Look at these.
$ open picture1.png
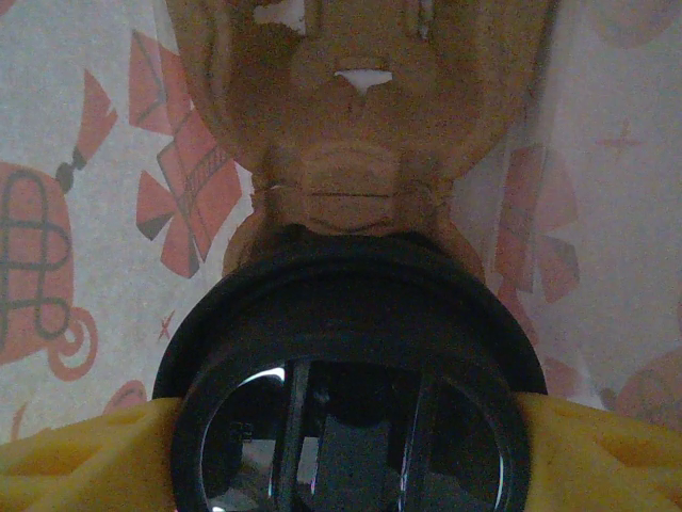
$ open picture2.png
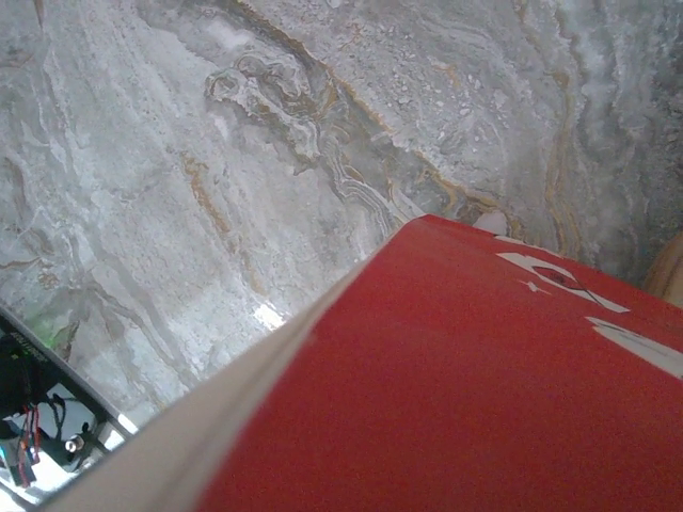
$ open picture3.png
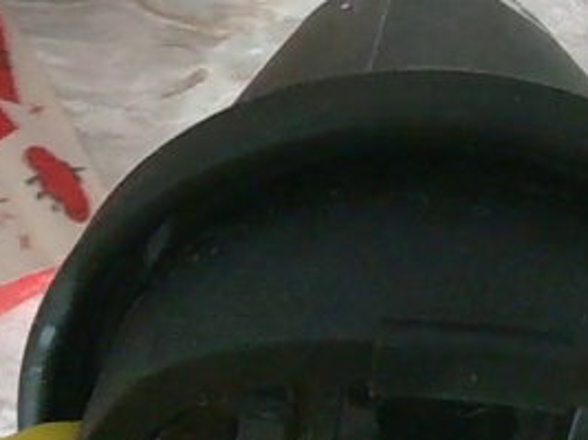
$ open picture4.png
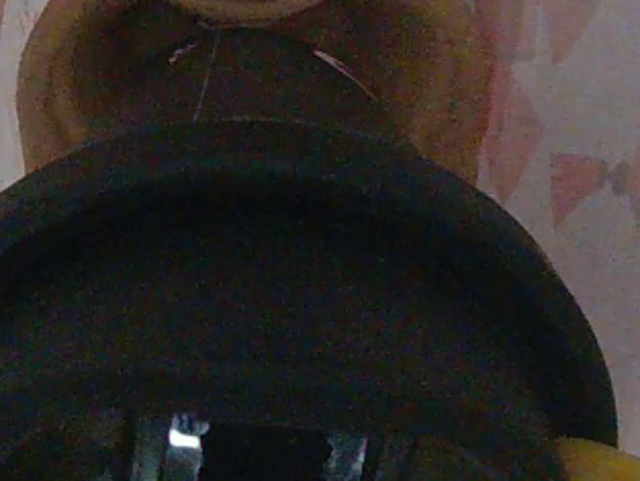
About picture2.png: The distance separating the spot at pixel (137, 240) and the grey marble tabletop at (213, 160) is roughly 10 cm.
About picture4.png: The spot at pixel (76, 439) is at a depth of 7 cm.
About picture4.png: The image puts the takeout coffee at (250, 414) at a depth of 7 cm.
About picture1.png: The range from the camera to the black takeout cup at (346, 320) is 7 cm.
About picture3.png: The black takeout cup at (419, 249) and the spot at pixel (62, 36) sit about 35 cm from each other.
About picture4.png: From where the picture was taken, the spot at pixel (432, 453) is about 8 cm away.
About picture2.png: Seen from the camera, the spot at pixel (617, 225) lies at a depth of 23 cm.
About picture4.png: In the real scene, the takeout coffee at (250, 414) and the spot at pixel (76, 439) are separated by 2 cm, point to point.
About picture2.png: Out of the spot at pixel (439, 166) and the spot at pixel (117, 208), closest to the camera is the spot at pixel (439, 166).
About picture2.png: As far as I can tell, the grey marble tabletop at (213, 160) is 31 cm from the camera.
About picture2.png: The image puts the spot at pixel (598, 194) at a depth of 24 cm.
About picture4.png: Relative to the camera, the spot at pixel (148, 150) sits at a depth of 8 cm.
